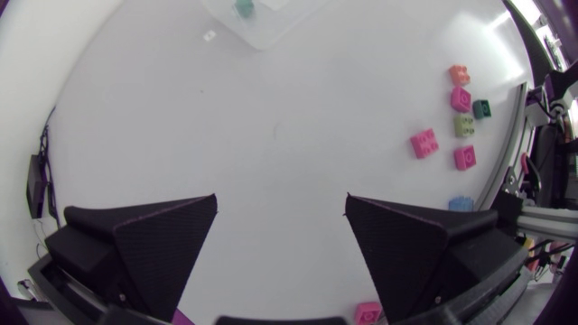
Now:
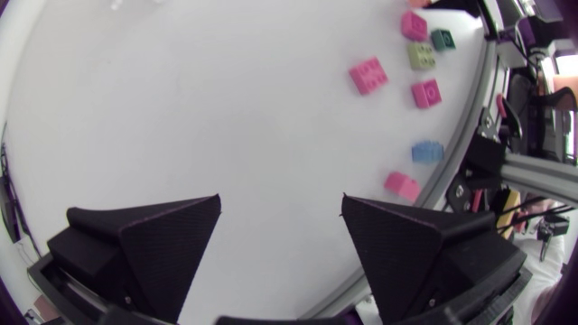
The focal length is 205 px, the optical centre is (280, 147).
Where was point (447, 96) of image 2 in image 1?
[481, 159]
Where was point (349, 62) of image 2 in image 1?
[410, 132]
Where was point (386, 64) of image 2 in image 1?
[438, 134]
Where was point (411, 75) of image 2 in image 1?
[455, 142]
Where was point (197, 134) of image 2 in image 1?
[288, 176]
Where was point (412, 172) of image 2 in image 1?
hidden
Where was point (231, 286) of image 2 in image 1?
[282, 307]
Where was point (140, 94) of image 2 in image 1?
[237, 130]
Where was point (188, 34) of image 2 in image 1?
[287, 88]
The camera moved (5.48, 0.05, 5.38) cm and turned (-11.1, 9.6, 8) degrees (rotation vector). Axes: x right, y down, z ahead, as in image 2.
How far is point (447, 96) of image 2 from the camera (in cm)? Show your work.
Match in image 1: (481, 159)
Lens distortion: too large to triangulate
Depth by eye ≈ 21.8 cm
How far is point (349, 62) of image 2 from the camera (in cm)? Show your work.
Match in image 1: (410, 132)
Lens distortion: too large to triangulate
Depth by eye ≈ 20.3 cm
